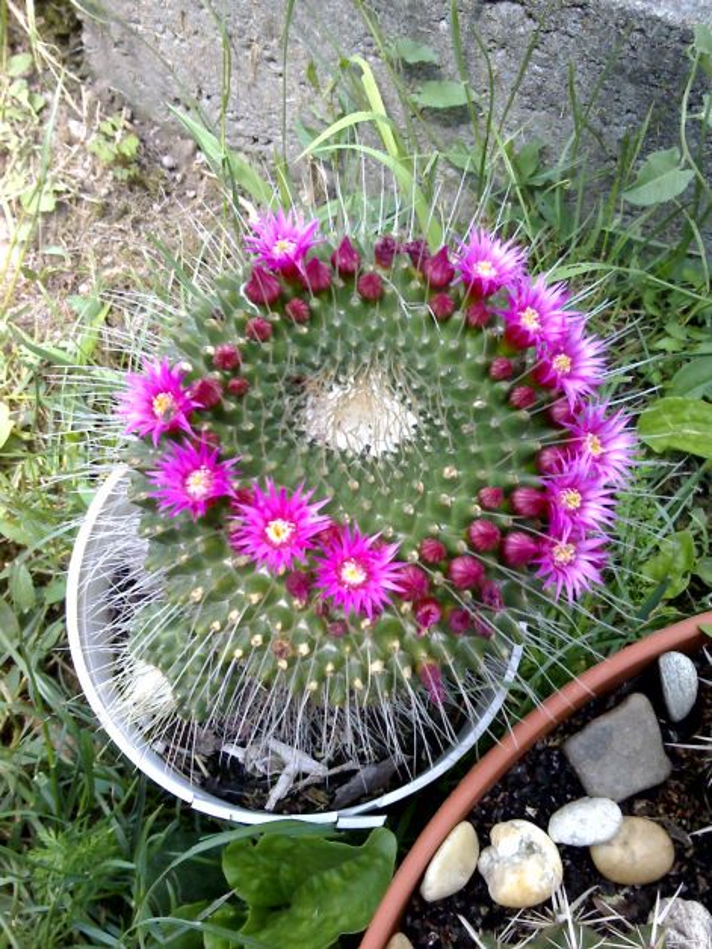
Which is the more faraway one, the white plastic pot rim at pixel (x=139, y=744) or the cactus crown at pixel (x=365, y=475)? the white plastic pot rim
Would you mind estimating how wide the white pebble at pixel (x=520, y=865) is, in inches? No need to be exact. 1 inch
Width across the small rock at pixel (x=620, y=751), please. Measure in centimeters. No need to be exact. 3 centimeters
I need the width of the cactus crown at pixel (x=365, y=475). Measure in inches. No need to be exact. 5 inches
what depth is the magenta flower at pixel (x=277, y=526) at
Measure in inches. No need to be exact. 15 inches
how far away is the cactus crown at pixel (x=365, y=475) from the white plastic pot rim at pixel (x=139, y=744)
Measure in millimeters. 135 millimeters
